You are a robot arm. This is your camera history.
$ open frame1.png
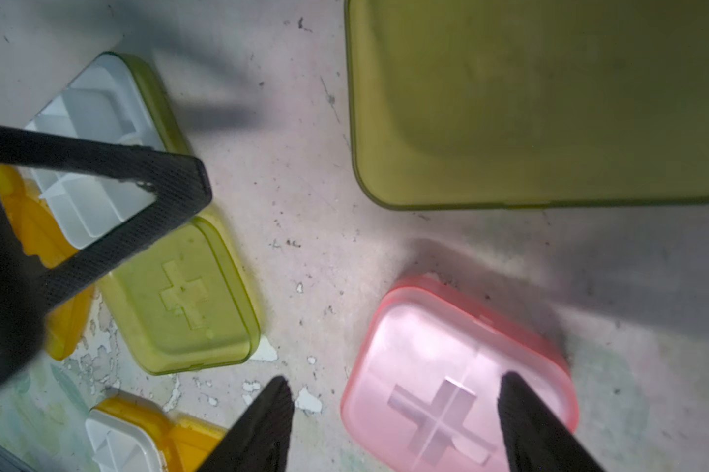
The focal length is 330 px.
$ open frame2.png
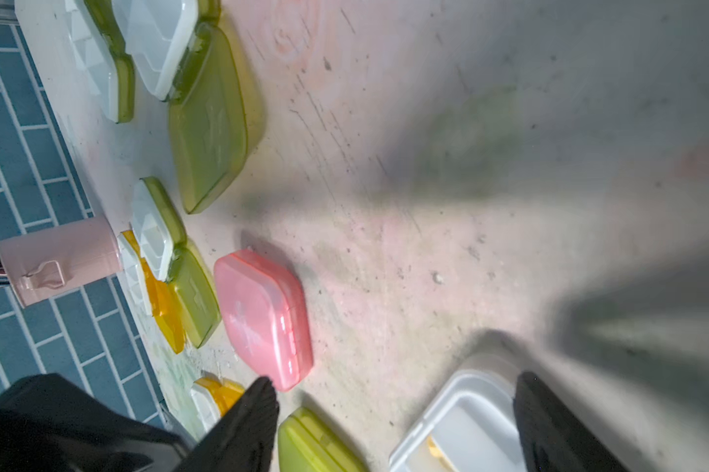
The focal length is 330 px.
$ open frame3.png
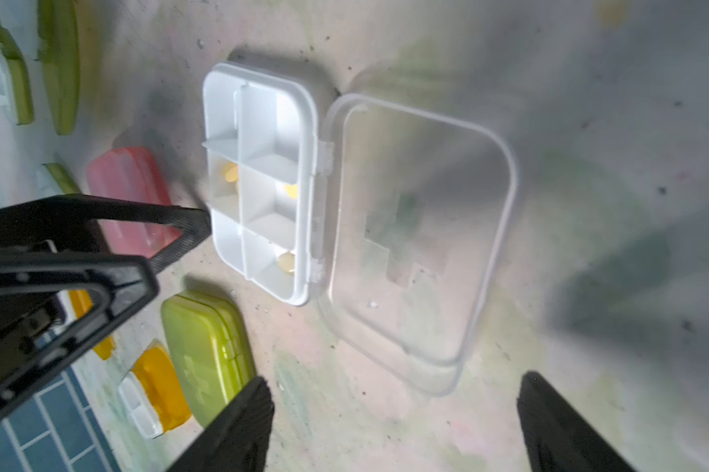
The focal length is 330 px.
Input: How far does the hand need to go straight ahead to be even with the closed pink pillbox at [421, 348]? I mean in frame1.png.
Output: 1.8 cm ahead.
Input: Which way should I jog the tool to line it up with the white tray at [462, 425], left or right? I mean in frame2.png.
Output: I'd say right.
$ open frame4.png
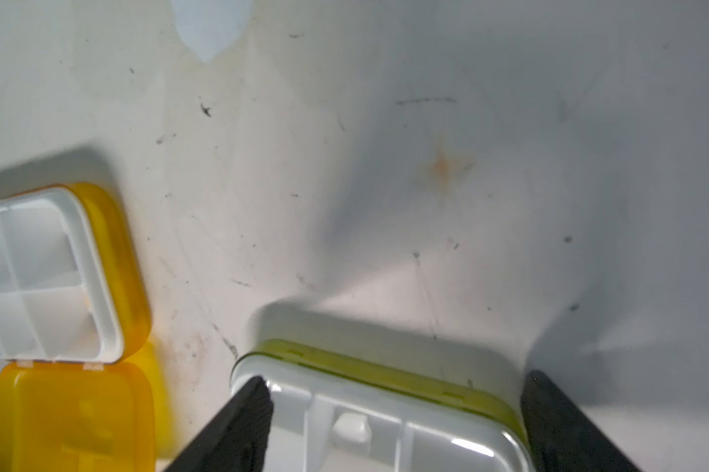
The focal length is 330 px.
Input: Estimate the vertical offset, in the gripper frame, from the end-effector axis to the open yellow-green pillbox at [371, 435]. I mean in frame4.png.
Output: Should be 2.3 cm down.
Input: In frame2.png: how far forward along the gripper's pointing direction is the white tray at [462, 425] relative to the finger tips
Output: 1.1 cm or so.
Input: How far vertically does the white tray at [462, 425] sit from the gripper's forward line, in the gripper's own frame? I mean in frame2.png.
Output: Should be 3.5 cm down.
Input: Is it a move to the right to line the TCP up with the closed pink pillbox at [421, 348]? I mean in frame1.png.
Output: Yes
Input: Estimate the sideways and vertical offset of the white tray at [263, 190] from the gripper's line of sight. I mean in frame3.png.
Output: The offset is 5.9 cm left and 2.1 cm up.
